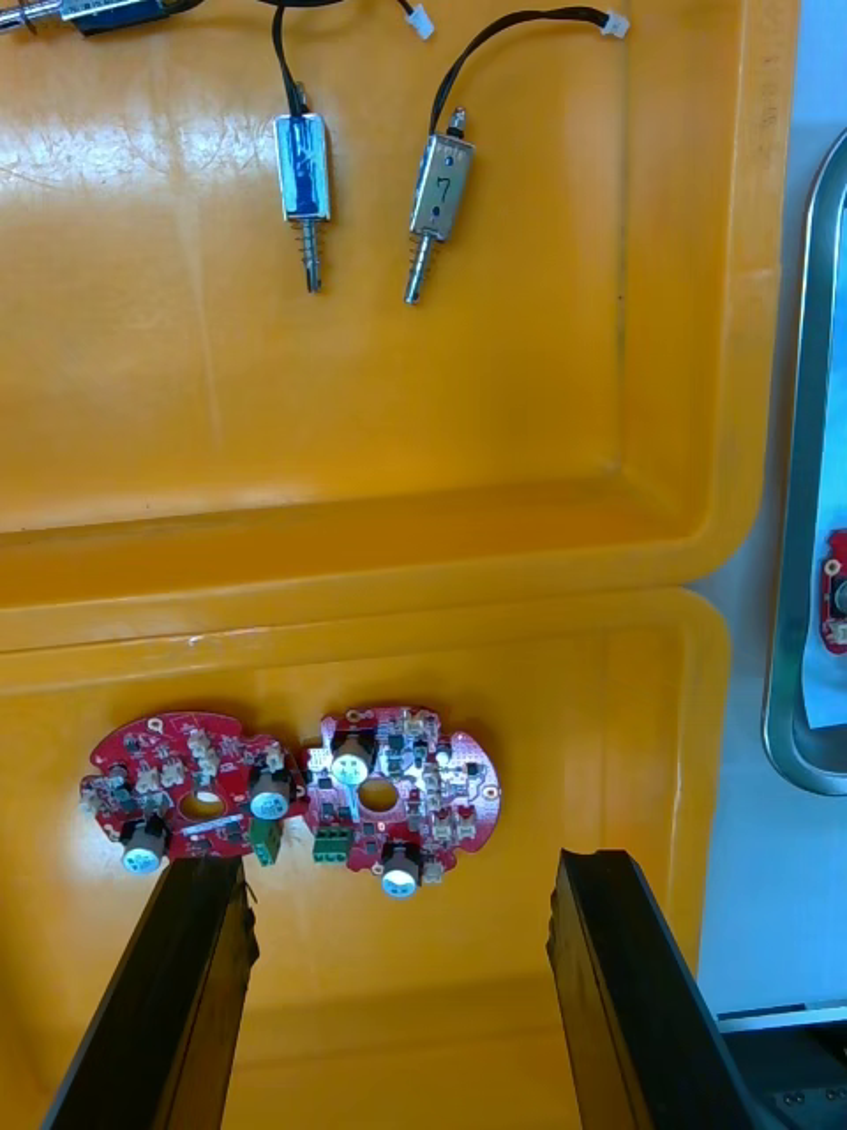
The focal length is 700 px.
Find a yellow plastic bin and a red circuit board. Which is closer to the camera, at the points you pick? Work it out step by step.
Yellow plastic bin: at (595, 346), depth ≈ 25.7 cm
Red circuit board: at (198, 779), depth ≈ 29.3 cm
Comparison: 25.7 < 29.3
Answer: yellow plastic bin
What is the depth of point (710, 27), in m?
0.18
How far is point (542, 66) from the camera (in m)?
0.23
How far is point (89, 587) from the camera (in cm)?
22.0
